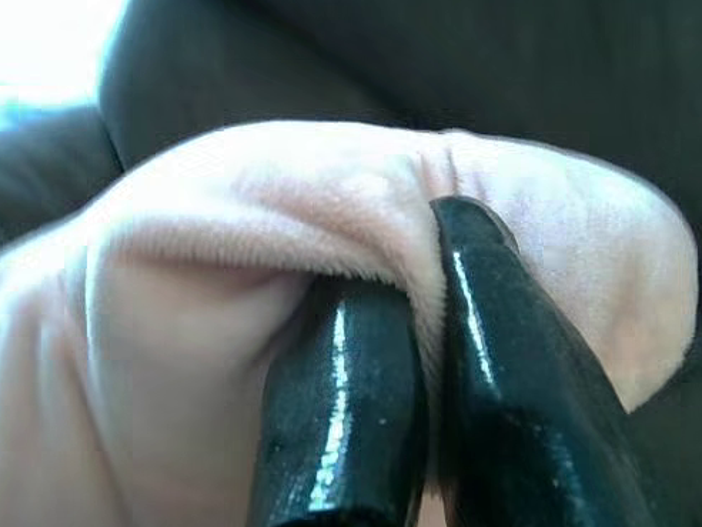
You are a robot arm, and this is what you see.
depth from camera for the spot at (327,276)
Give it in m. 0.067 m.
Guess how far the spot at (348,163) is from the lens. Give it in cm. 7.1 cm.
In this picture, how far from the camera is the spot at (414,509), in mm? 58 mm.
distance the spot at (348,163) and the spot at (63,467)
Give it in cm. 6.7 cm.
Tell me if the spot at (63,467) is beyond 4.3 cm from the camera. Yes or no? Yes.
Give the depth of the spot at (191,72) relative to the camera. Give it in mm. 454 mm.
